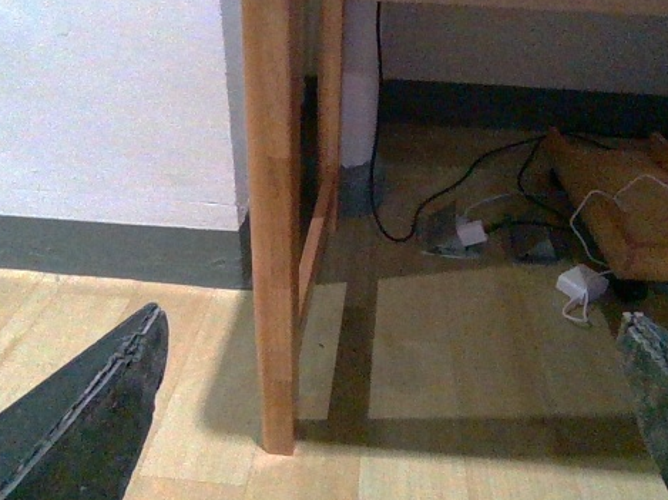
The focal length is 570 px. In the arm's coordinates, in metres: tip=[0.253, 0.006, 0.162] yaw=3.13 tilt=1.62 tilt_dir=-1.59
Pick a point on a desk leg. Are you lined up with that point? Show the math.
Desk leg: pixel (264, 146)
Going straight down, the gripper lands: below the image
Offset right in the image ≈ -0.064 m
Offset up in the image ≈ 0.342 m
Image right, in the arm's axes = (cos(yaw), sin(yaw)) = (cos(3.13), sin(3.13)) = (-1.000, 0.012)
Image up, in the arm's axes = (-sin(yaw), cos(yaw)) = (-0.012, -1.000)
Move = offset right · image right + offset up · image up = -0.064 · (-1.000, 0.012) + 0.342 · (-0.012, -1.000) = (0.060, -0.343) m
Target = tip + move = (0.253, 0.006) + (0.060, -0.343) = (0.313, -0.337) m
Length of the move = √(0.060² + (-0.343)²) = 0.348 m
Lined up (within 0.02 m)? 0.348 ≥ 0.02, so no
